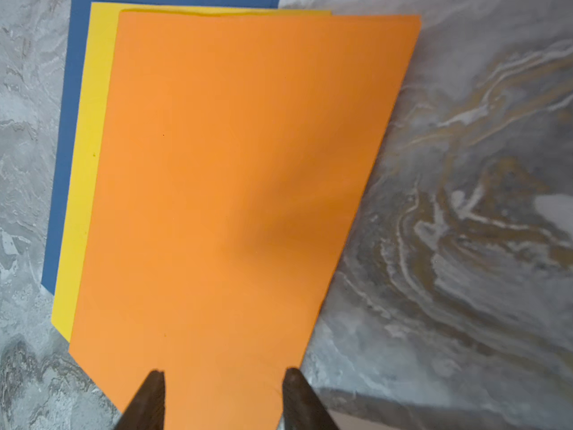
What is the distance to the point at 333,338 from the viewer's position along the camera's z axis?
11.8 cm

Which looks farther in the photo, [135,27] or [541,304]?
[135,27]

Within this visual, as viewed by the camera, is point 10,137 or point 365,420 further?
point 10,137

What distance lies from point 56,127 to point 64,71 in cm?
3.7

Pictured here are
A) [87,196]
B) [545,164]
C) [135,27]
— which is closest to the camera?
[545,164]

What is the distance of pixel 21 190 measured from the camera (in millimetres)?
219

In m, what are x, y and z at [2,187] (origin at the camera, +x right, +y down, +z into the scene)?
(-0.266, -0.025, 0.234)

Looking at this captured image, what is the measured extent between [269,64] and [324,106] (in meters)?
0.029

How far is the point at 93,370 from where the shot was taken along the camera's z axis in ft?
0.600

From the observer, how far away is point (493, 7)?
9.6cm

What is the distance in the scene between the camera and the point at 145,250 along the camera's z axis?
0.154m

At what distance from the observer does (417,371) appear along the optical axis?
0.353ft

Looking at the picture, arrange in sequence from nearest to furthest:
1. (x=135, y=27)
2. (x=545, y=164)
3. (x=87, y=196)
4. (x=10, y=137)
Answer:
1. (x=545, y=164)
2. (x=135, y=27)
3. (x=87, y=196)
4. (x=10, y=137)

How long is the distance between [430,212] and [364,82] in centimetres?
4.5

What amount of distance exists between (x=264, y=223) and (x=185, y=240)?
4.5cm

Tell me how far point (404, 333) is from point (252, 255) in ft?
0.196

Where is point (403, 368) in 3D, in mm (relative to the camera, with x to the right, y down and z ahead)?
(37, 48, 109)

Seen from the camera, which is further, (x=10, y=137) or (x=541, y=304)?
(x=10, y=137)

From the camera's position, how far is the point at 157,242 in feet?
0.491

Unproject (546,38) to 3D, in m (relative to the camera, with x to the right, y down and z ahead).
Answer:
(0.065, -0.042, 0.092)

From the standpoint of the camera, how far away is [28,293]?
0.224m

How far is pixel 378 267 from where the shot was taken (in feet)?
0.363

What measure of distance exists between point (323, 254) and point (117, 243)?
0.408ft
